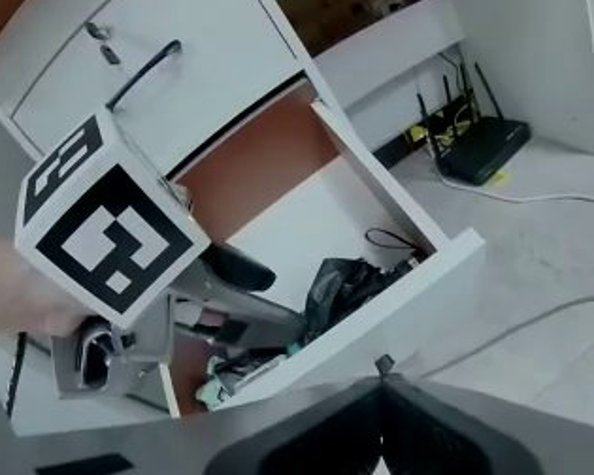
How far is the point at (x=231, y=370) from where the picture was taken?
27.3 cm
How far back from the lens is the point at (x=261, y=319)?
19.7 cm
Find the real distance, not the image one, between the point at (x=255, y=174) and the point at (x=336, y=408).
34.2 cm
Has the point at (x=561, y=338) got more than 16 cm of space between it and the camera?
yes
